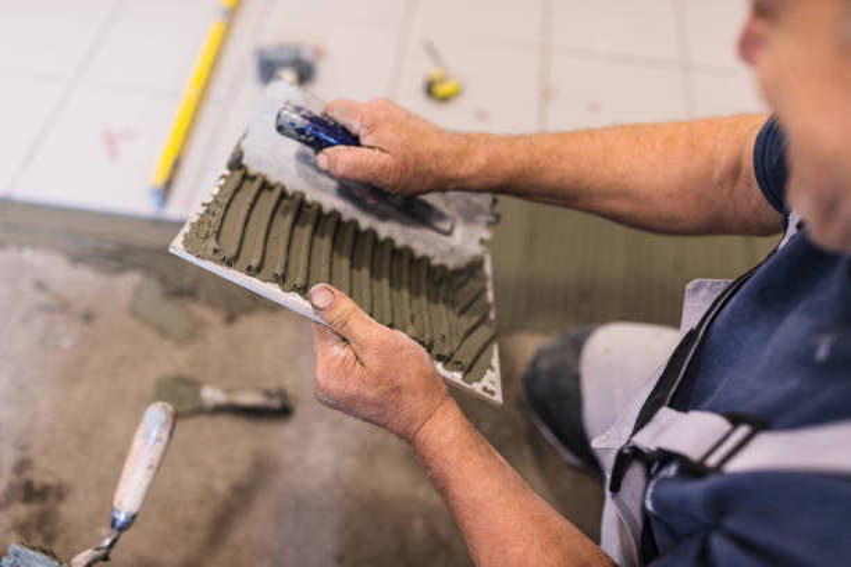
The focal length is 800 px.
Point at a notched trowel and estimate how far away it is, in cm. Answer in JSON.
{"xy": [351, 242], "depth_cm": 68.7}
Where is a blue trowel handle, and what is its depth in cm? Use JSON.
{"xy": [342, 136], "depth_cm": 68.0}
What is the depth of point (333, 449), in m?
0.922
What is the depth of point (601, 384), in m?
0.803
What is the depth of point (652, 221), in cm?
74.5
